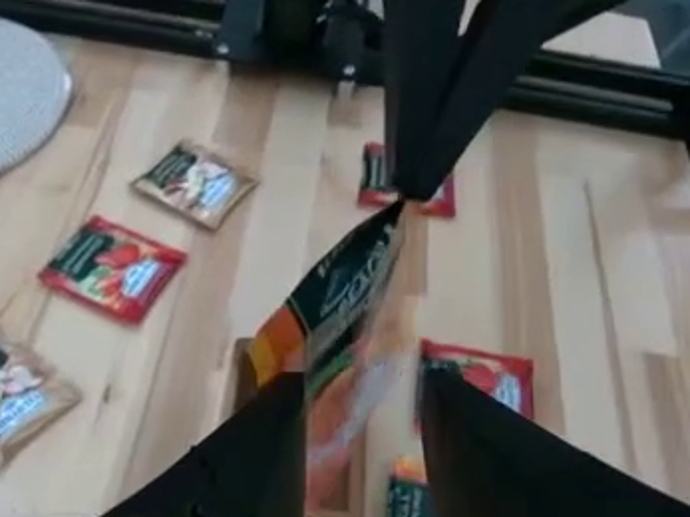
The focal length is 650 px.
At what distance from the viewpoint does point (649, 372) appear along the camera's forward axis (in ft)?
1.443

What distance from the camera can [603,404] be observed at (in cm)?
41.9

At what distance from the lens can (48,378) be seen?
0.365 metres

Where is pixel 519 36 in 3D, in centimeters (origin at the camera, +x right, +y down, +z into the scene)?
(3.2, -4.1, 12.4)

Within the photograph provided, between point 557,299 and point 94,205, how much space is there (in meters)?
0.336

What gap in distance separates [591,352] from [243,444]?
0.409 metres

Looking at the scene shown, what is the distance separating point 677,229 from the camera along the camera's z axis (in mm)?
529

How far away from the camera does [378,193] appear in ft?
1.641

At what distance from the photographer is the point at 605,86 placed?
609 millimetres

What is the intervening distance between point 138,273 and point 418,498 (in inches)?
8.88

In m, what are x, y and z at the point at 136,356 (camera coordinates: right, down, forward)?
(-0.129, 0.061, 0.387)

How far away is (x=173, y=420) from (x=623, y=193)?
0.401 metres

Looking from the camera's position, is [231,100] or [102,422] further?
[231,100]

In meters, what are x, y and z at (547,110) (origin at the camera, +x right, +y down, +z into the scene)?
(0.178, -0.130, 0.588)

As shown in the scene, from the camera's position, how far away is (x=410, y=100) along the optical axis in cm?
12.5

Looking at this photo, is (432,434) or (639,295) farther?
(639,295)

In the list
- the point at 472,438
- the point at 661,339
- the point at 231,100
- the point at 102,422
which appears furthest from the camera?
the point at 231,100

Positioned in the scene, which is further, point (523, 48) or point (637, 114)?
point (637, 114)

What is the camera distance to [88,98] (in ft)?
1.695

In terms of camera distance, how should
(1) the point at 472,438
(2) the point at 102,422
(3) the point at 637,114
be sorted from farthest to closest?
1. (3) the point at 637,114
2. (2) the point at 102,422
3. (1) the point at 472,438

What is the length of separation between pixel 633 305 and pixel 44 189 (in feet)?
1.415

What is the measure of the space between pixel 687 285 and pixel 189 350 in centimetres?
36.7

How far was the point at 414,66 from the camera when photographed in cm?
12.4
